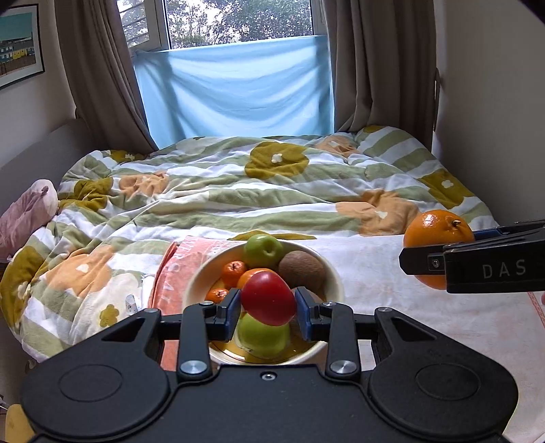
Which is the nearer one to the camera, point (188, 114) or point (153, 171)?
point (153, 171)

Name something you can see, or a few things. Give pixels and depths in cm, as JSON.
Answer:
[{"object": "red tomato", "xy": [267, 297], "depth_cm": 13.8}, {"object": "flowered quilt", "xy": [255, 191], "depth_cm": 85.9}, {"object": "white cloth", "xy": [392, 273], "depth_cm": 34.5}, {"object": "white bowl", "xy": [333, 273], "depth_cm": 31.5}]

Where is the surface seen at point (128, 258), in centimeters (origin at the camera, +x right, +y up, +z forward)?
(-43.7, -6.8, 70.9)

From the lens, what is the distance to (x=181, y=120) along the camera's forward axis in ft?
4.628

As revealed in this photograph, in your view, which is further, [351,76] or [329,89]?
[329,89]

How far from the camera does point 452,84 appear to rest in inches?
34.47

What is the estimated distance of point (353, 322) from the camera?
0.090 metres

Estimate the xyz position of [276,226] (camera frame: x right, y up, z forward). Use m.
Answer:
(0.023, 0.032, 0.740)

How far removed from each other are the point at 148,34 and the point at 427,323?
1799 millimetres

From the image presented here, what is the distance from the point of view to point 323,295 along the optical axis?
0.315 m

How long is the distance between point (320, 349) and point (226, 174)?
835 millimetres

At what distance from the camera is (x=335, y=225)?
0.701 m

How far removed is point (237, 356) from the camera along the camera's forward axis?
26.1 centimetres

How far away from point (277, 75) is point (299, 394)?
5.062ft

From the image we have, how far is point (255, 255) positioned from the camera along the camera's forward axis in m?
0.327

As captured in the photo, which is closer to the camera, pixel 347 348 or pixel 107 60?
pixel 347 348

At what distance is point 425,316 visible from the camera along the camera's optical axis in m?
0.280

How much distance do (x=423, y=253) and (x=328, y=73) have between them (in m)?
1.483
